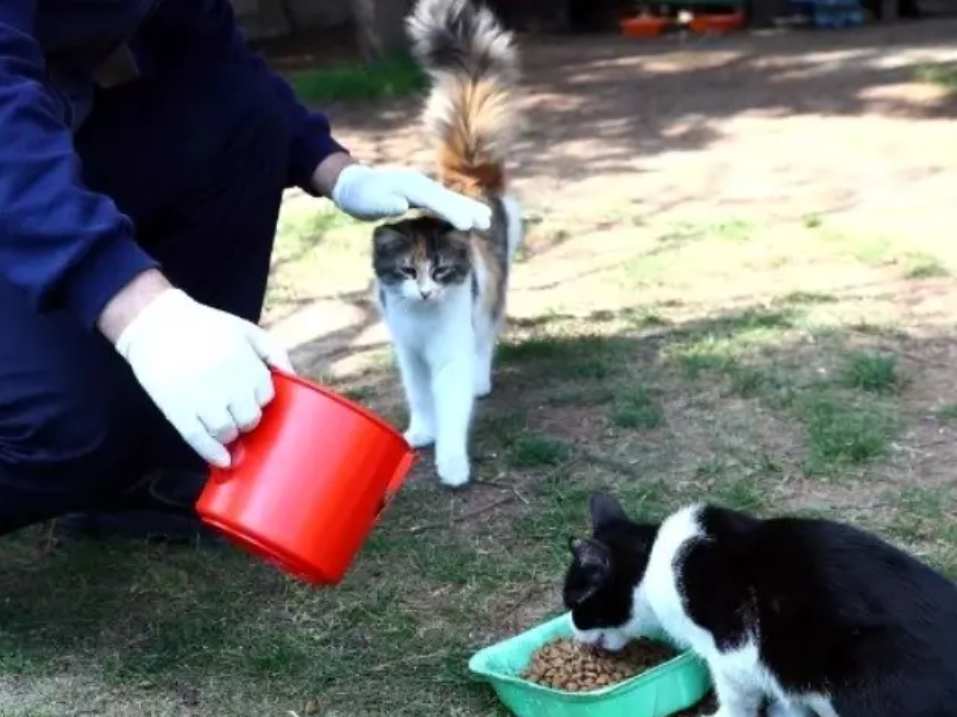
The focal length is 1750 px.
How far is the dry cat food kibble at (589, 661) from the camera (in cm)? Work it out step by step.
Opposite edges: (533, 653), (673, 658)
Actual size ≈ 19.3 cm
Size in the image = √((673 - 533)² + (658 - 653)²) = 140 px
Depth = focal length · actual size / size in the image = 1750 · 19.3 / 140 = 241.2 cm
